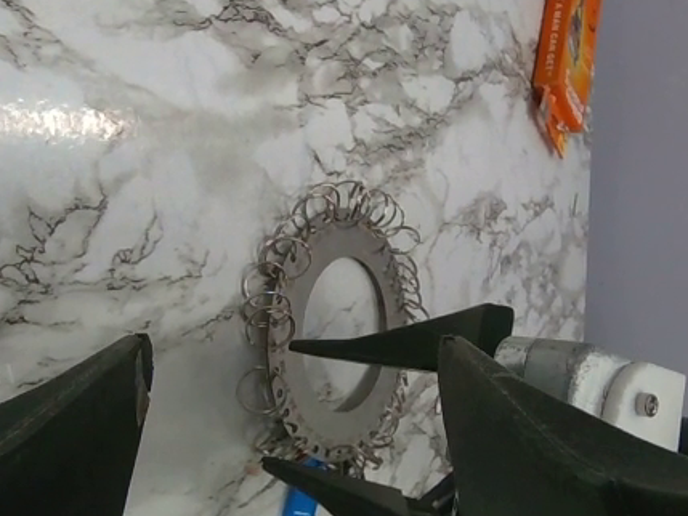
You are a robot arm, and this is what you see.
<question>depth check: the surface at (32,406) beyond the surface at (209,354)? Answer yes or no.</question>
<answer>No</answer>
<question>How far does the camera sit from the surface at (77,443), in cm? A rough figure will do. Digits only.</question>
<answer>10</answer>
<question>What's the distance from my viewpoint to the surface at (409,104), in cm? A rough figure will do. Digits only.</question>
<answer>41</answer>
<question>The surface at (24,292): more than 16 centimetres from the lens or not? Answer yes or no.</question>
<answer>Yes</answer>
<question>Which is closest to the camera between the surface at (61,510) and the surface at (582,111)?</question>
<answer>surface at (61,510)</answer>
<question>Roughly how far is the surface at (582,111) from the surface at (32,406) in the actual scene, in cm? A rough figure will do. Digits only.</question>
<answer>67</answer>
